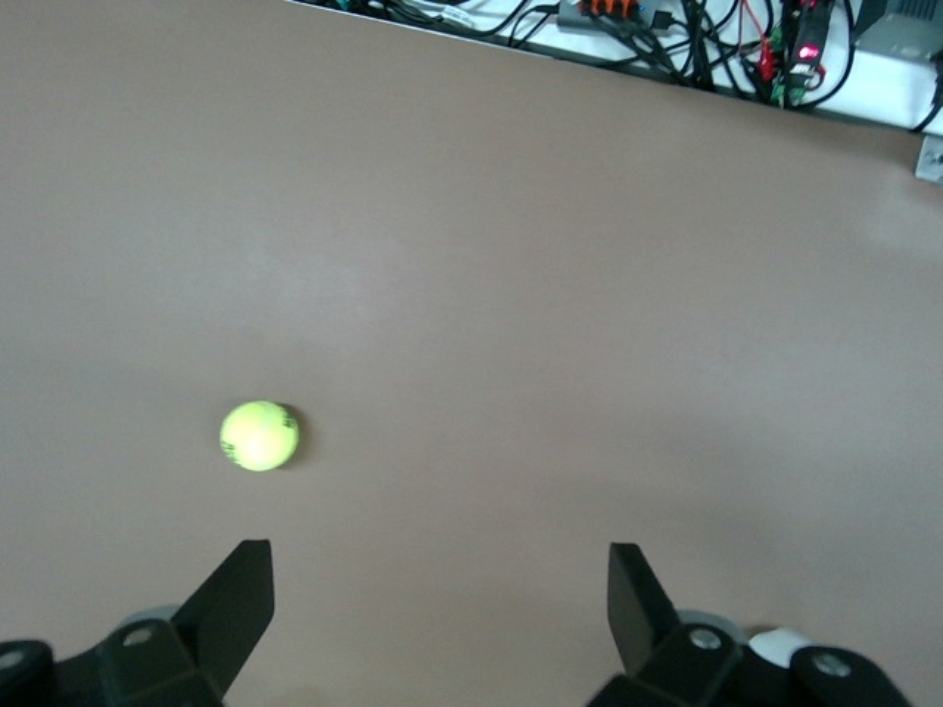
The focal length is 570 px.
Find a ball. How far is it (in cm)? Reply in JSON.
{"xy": [260, 430], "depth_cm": 54.6}
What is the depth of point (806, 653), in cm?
10.0
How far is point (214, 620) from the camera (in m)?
0.118
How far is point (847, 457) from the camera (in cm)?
58.2
